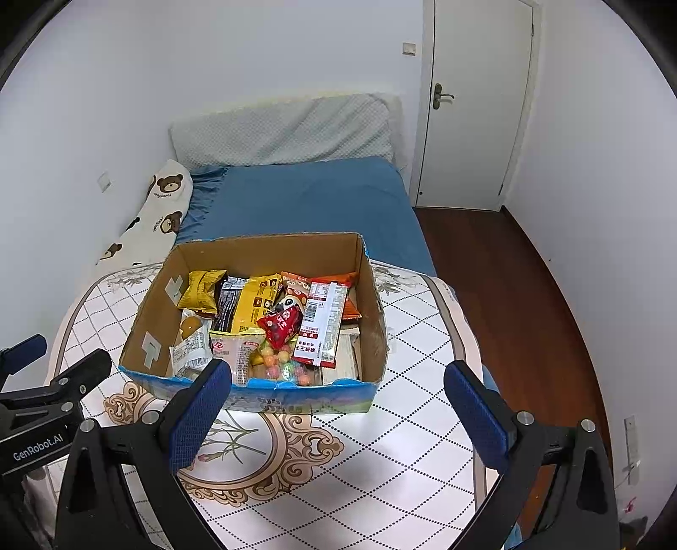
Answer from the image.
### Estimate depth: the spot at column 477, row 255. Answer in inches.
60.3

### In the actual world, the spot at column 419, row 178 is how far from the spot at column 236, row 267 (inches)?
64.7

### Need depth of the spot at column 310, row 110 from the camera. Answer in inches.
50.0

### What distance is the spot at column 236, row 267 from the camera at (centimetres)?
43.4

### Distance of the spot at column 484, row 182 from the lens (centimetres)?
167.7

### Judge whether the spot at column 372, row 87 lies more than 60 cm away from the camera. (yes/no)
yes

